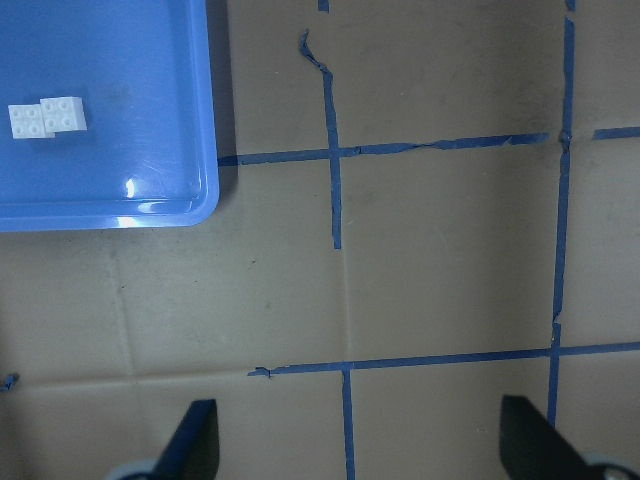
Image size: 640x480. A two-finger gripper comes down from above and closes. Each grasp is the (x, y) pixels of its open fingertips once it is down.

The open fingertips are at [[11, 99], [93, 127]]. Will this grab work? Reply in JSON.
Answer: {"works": true}

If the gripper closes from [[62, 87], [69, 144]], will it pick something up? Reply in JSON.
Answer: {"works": true}

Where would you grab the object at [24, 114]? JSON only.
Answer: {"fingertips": [[46, 88], [56, 147]]}

